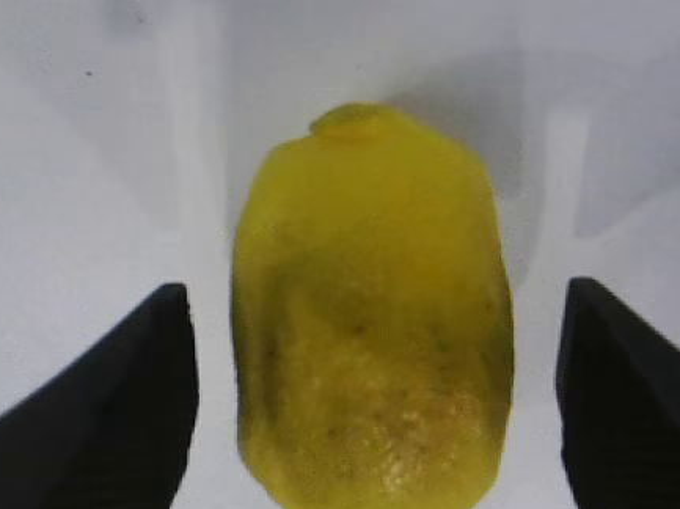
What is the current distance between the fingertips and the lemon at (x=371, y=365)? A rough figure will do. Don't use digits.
twenty-three millimetres
